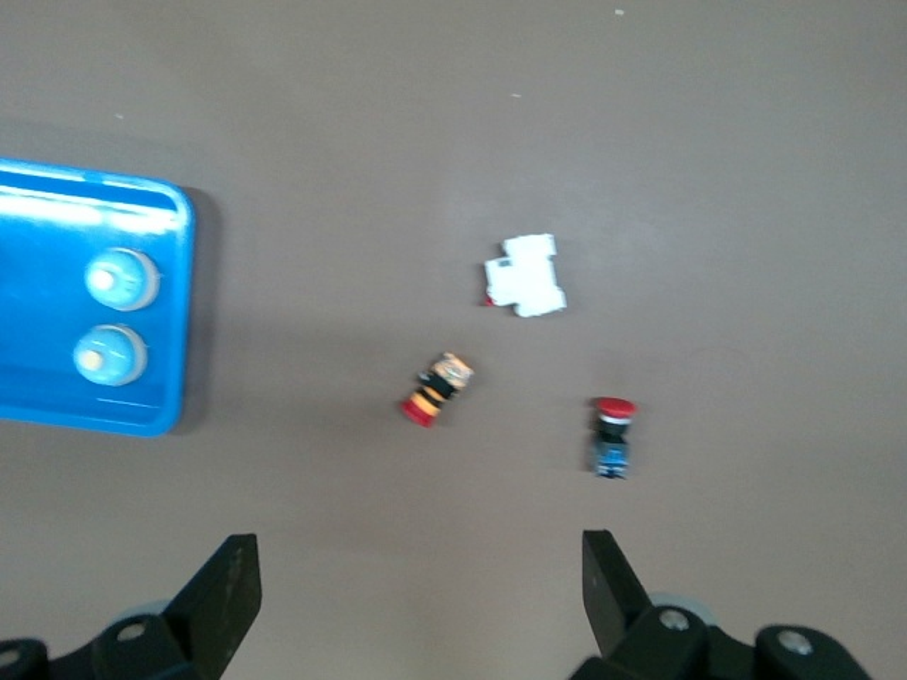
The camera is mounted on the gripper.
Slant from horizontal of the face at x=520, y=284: 1 deg
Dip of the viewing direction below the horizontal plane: 83 deg
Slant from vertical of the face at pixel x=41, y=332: 89 deg
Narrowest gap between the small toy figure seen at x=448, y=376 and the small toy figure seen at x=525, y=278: 6.3 cm
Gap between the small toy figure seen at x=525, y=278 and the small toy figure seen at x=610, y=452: 10.6 cm
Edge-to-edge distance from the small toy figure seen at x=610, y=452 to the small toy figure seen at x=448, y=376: 13.2 cm
